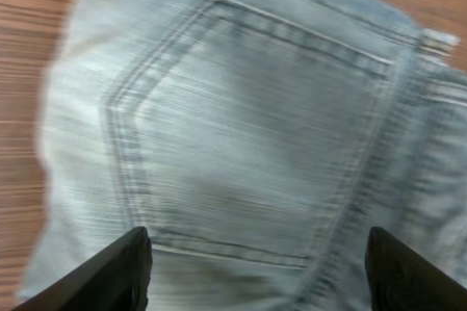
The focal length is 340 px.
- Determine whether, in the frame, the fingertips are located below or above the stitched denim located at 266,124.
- Below.
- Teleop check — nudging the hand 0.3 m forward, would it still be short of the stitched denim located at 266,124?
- No.
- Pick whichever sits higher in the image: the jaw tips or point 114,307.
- The jaw tips.
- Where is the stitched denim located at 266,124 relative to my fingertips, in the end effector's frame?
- Right by 0.004 m, down by 0.027 m and forward by 0.133 m.
